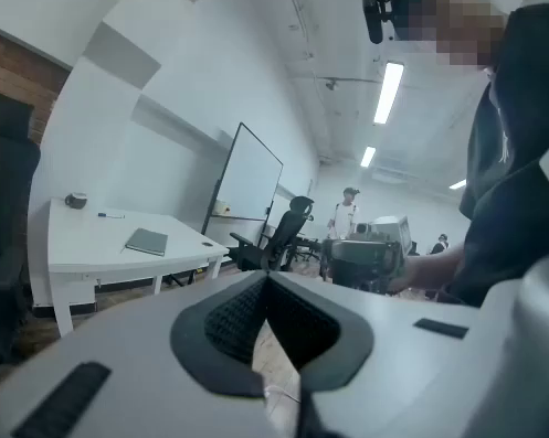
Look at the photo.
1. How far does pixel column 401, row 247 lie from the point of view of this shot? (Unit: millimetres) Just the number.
228
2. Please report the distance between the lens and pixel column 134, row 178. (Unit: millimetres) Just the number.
937
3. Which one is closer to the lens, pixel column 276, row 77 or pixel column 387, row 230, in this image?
pixel column 387, row 230
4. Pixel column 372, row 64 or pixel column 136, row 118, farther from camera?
pixel column 372, row 64
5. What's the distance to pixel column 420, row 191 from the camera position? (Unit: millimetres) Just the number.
3920
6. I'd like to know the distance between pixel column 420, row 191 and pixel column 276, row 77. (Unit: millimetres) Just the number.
4851
